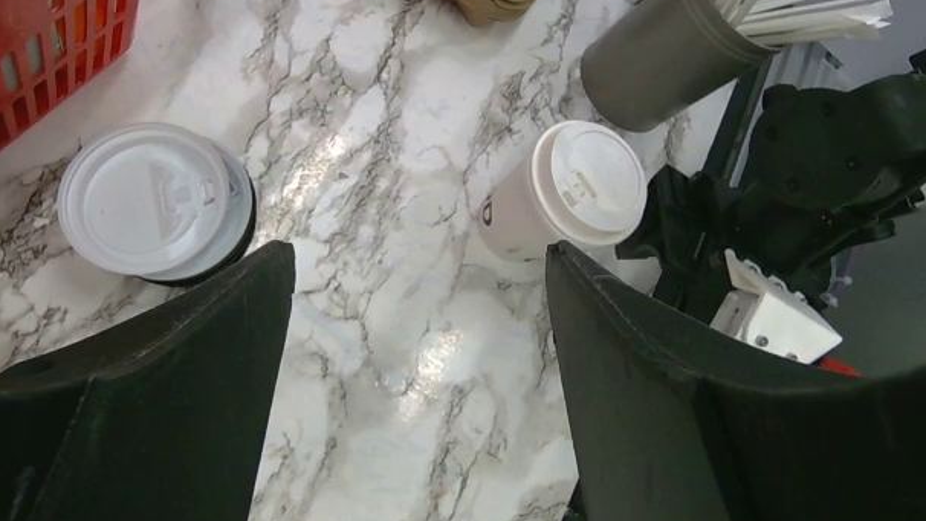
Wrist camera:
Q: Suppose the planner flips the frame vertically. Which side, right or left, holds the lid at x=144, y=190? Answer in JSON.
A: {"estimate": "left"}
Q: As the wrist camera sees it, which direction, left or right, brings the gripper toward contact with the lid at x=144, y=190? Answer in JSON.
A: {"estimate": "left"}
